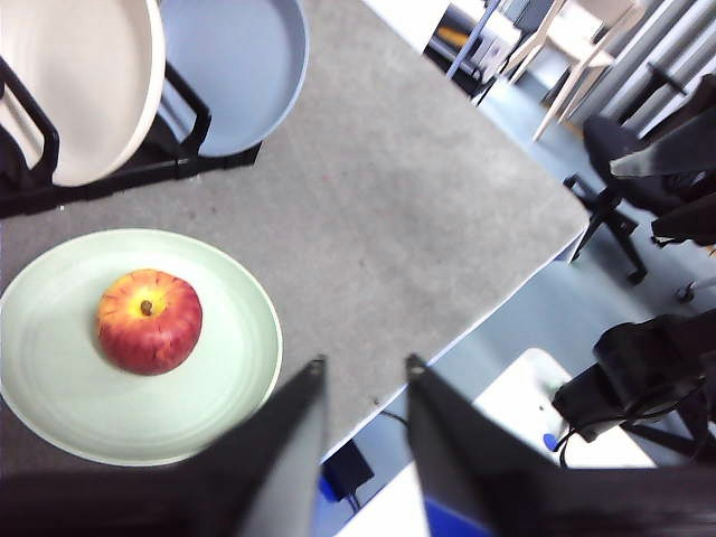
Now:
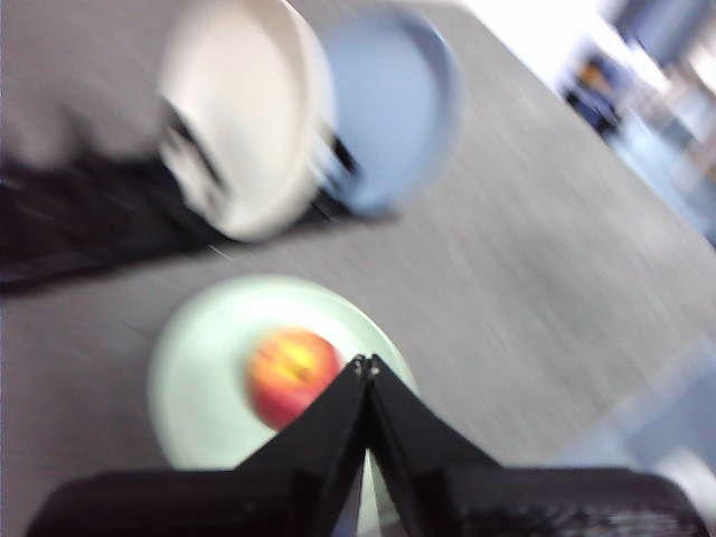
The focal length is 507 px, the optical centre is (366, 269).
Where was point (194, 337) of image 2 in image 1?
[33, 291]
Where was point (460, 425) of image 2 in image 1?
[335, 349]
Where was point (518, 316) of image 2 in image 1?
[386, 244]
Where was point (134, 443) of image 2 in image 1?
out of view
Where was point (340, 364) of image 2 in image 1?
[202, 300]
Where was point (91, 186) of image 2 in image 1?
out of view
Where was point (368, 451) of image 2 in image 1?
on the gripper
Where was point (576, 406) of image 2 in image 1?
[442, 320]
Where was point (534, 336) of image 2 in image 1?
[402, 262]
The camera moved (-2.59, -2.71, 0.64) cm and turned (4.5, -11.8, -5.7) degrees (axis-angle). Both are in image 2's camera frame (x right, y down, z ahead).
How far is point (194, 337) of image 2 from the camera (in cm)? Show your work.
Same point in image 1: (33, 291)
Lens distortion: small
Without the rotation = (33, 291) rotated by (-4.5, 11.8, 5.7) degrees = (163, 302)
Parallax in y = 302 − 337 = -35 px
Pixels from centre = 302 − 269 = 33 px
Depth = (focal length × move down − pixels from centre × move ahead) ÷ parallax = (507 × (-2.71) − 33 × 0.64) ÷ (-35) = (-1373.97 − 21.12) ÷ (-35) = -1395.09 ÷ (-35) = 39.9 cm
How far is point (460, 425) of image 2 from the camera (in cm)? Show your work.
Same point in image 1: (335, 349)
Lens distortion: small
Without the rotation = (335, 349) rotated by (-4.5, 11.8, 5.7) degrees = (430, 393)
Parallax in y = 393 − 425 = -32 px
Pixels from centre = 393 − 269 = 124 px
Depth = (focal length × move down − pixels from centre × move ahead) ÷ parallax = (507 × (-2.71) − 124 × 0.64) ÷ (-32) = (-1373.97 − 79.36) ÷ (-32) = -1453.33 ÷ (-32) = 45.4 cm
